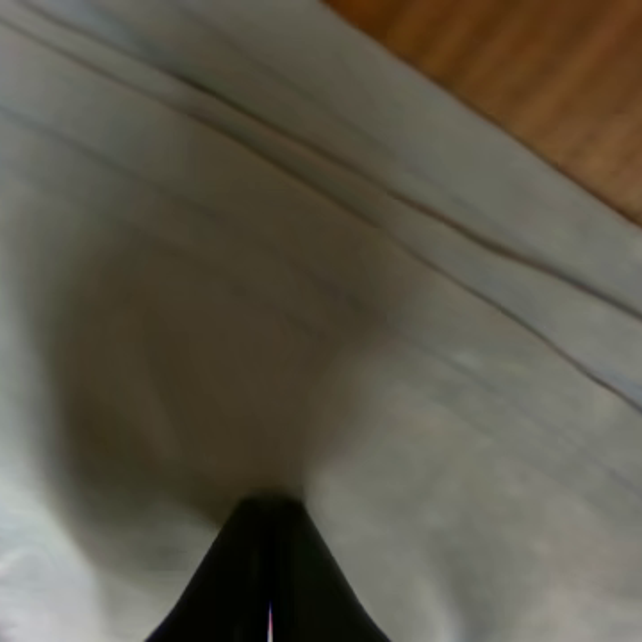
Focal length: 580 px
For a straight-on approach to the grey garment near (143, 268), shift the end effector 0.017 m left and 0.043 m up.
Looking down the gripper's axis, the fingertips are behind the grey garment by 0.006 m.
